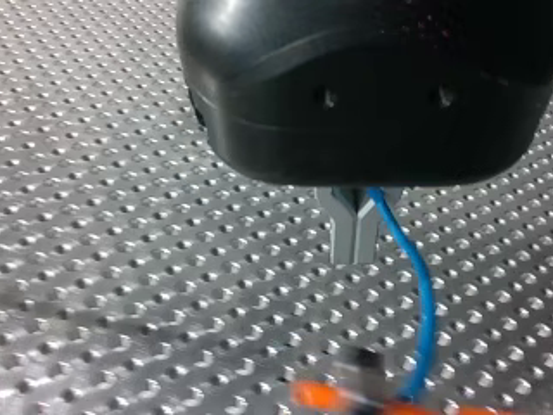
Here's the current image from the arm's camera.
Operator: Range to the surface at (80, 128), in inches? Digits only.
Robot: 15.0
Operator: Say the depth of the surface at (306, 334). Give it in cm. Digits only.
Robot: 27.2
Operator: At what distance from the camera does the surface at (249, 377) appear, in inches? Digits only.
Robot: 9.9
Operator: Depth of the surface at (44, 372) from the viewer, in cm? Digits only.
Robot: 24.3
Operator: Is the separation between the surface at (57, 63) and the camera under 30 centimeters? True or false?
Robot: false
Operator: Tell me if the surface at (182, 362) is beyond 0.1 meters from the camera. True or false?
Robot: true
